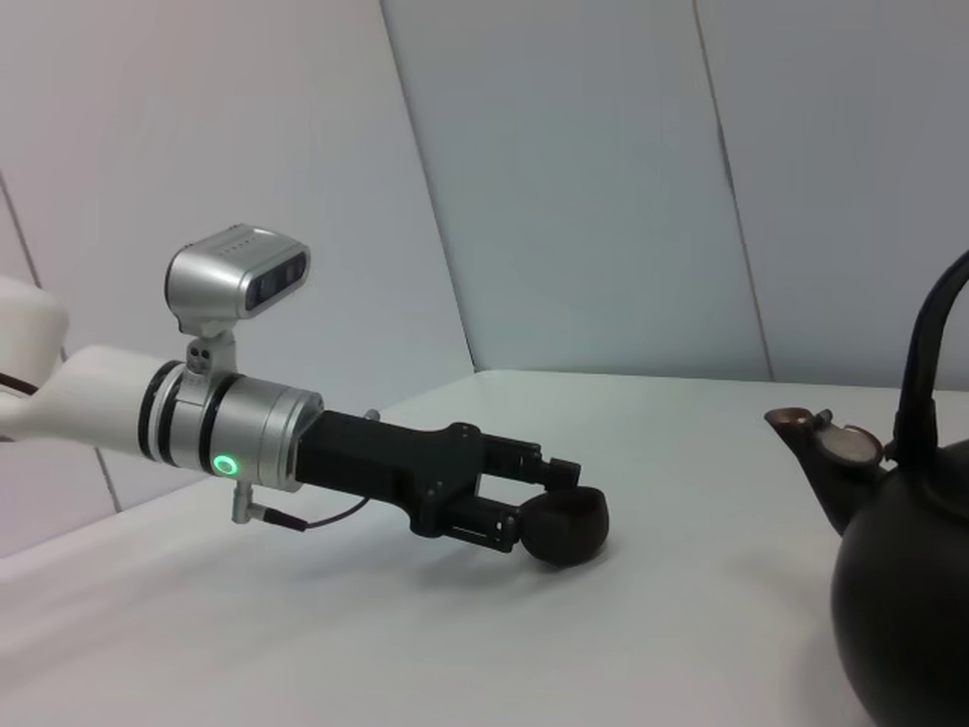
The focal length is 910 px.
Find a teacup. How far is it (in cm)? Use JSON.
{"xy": [570, 523], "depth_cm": 47.0}
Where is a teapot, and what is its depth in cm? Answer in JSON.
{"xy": [909, 621], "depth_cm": 25.4}
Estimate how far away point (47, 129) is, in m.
0.770
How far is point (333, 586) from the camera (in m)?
0.534
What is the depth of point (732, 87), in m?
0.679
